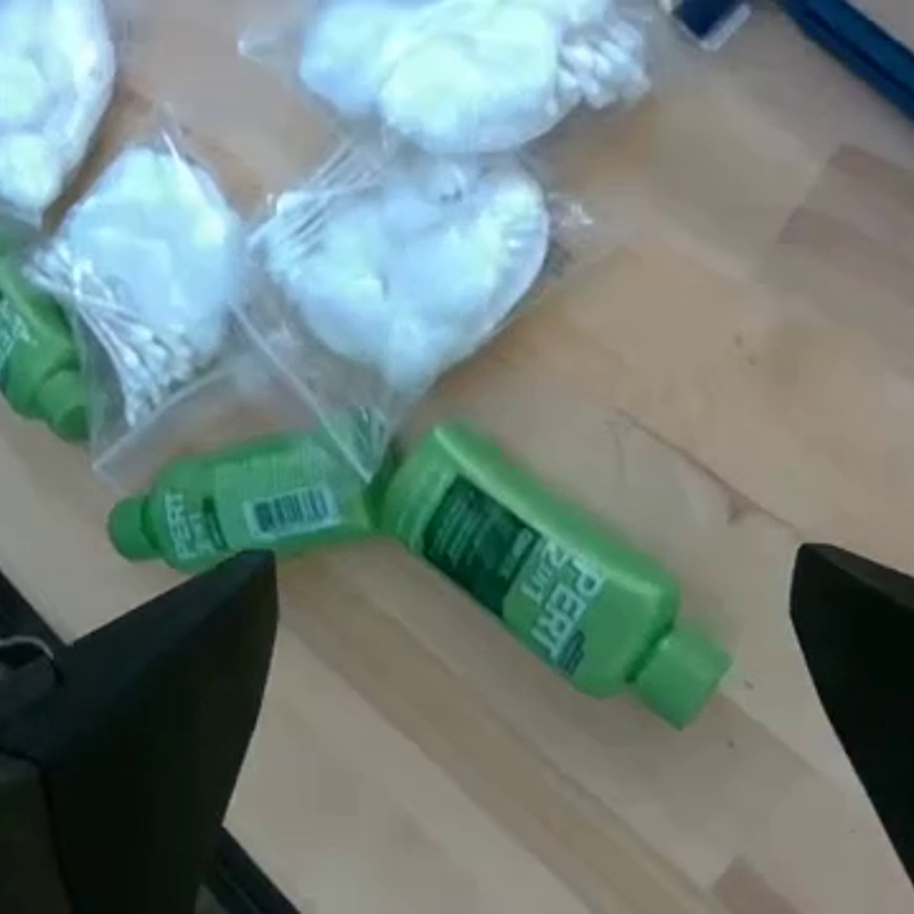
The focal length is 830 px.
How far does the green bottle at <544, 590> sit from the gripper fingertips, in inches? 3.9 inches
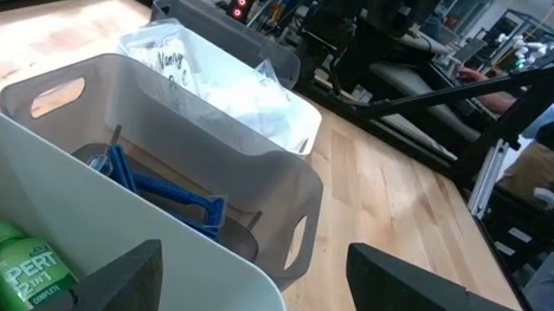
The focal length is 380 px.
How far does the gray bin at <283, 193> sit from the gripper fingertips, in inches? 9.1 inches
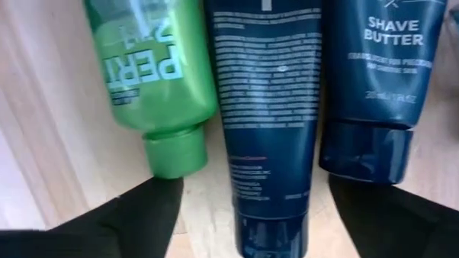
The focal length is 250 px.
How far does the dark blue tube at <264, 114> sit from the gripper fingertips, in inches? 1.6 inches
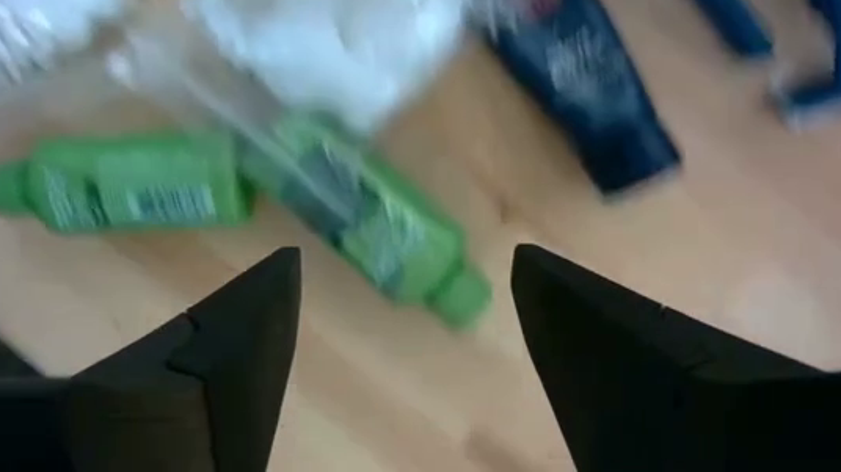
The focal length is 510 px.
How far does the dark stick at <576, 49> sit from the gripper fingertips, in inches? 4.1 inches
